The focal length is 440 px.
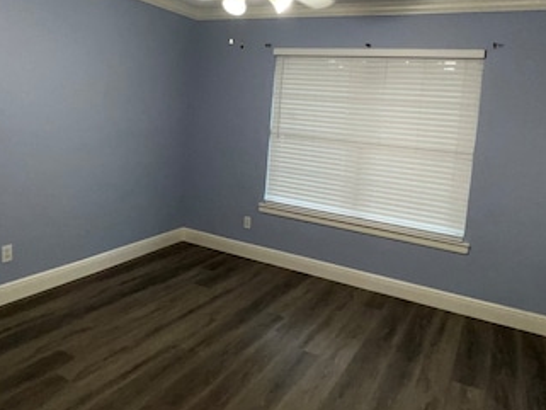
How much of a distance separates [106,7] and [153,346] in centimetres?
249

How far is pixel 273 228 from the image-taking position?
13.7 ft

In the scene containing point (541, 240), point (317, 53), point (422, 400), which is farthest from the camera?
point (317, 53)

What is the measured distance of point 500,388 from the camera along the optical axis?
261 cm

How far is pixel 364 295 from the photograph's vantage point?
3.71 metres

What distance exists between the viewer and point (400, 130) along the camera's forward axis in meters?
3.52

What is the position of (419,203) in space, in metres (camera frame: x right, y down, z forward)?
(1.19, -0.04, 3.56)

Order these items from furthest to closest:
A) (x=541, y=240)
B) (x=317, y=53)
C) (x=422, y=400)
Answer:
(x=317, y=53), (x=541, y=240), (x=422, y=400)

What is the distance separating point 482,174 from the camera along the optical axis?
326cm

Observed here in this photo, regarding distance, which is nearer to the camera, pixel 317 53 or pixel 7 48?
pixel 7 48

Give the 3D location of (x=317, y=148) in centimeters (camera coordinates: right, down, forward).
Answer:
(41, -53, 393)

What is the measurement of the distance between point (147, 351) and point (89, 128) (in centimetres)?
174

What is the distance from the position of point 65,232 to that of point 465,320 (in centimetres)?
309

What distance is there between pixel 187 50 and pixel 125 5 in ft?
2.79

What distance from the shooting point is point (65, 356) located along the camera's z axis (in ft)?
8.62

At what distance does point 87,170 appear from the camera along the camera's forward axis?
11.4 ft

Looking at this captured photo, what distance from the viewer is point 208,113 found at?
14.2ft

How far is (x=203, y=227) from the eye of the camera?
4.55 m

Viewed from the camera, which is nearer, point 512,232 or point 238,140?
point 512,232

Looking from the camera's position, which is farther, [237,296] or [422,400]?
[237,296]

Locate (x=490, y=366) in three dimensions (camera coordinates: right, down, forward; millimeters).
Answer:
(1342, 967, 2816)

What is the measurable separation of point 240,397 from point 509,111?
260cm

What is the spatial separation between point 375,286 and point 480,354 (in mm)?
1002
